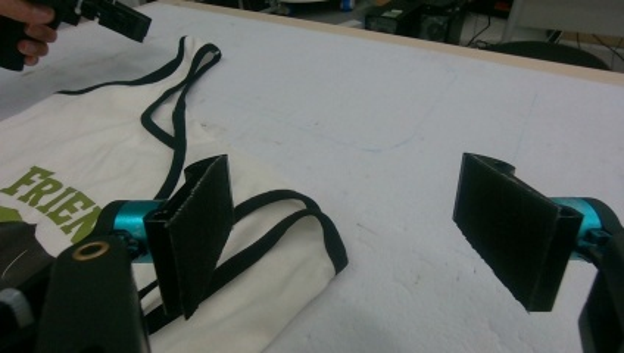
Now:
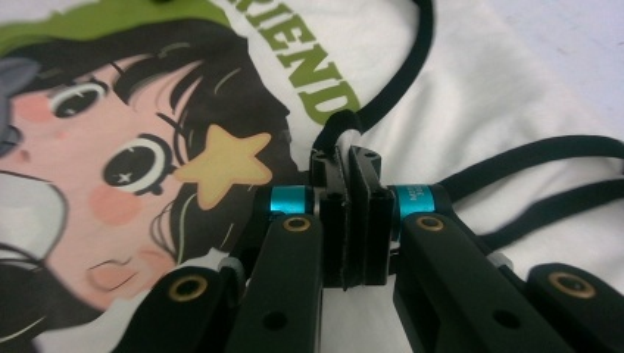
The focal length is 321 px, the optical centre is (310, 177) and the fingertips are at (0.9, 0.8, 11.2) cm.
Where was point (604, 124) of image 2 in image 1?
[296, 180]
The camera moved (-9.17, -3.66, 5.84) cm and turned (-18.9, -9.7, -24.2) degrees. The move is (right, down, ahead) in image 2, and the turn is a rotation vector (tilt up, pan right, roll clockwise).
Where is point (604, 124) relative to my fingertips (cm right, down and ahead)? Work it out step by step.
In image 1: (296, 180)
Lens distortion: small
Corrected for the turn = (296, 180) rotated by (18.9, 9.7, 24.2) degrees = (373, 78)
Shift in x = 373 − 604 = -231 px
Pixels from centre = 373 − 310 = 63 px
Depth = (focal length × move right − pixels from centre × move ahead) / shift = (321 × (-9.17) − 63 × 5.84) / (-231) = (-2943.57 − 367.92) / (-231) = -3311.49 / (-231) = 14.3 cm
Right of the camera = (x − centre x) × depth / focal length = (604 − 310) × 14.3 / 321 = 13.1 cm
Down from the camera = (y − centre y) × depth / focal length = (124 − 177) × 14.3 / 321 = -2.4 cm
From the fingertips = (right, down, depth) − fingertips = (13.1, -2.4, 14.3) − (0.9, 0.8, 11.2) = (12.2, -3.2, 3.1) cm
Would the fingertips close on that exact spot? no
